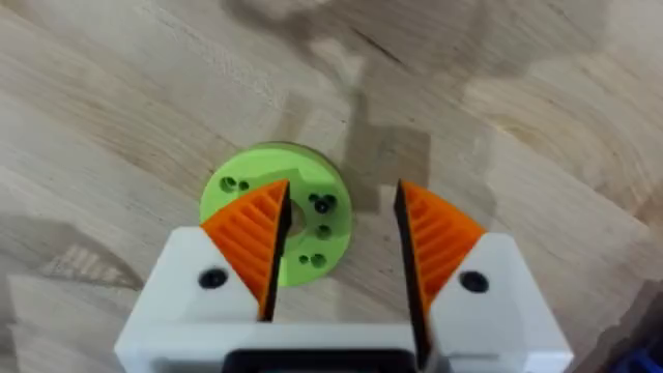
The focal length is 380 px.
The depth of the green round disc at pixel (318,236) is 22 cm.
